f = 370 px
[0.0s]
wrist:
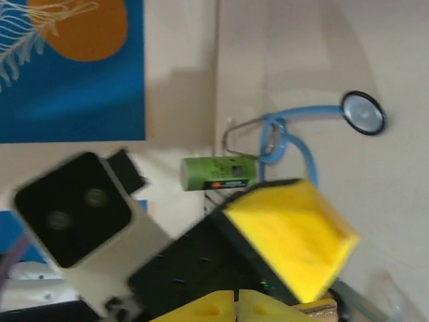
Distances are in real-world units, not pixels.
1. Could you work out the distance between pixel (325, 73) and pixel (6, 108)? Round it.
55 centimetres
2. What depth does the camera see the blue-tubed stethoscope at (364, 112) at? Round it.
32 centimetres
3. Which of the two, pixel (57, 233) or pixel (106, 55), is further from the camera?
Pixel (106, 55)
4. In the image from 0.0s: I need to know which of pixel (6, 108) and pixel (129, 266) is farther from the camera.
Pixel (6, 108)
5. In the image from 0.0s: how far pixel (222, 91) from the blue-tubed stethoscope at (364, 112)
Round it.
41 centimetres
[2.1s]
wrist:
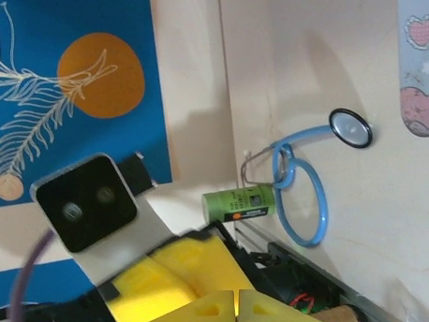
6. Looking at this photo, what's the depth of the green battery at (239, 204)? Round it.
57 centimetres
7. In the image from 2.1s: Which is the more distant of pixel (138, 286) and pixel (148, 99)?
Pixel (148, 99)
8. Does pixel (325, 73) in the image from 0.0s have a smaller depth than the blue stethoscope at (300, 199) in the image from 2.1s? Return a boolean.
True
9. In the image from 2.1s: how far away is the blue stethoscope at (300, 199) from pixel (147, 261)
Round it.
35 centimetres
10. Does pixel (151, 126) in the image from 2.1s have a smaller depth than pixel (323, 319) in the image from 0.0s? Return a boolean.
False
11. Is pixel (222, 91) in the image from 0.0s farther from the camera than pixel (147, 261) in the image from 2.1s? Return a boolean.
True
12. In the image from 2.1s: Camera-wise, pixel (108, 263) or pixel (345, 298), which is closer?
Pixel (108, 263)
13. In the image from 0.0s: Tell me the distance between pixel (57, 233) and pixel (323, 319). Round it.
30 centimetres
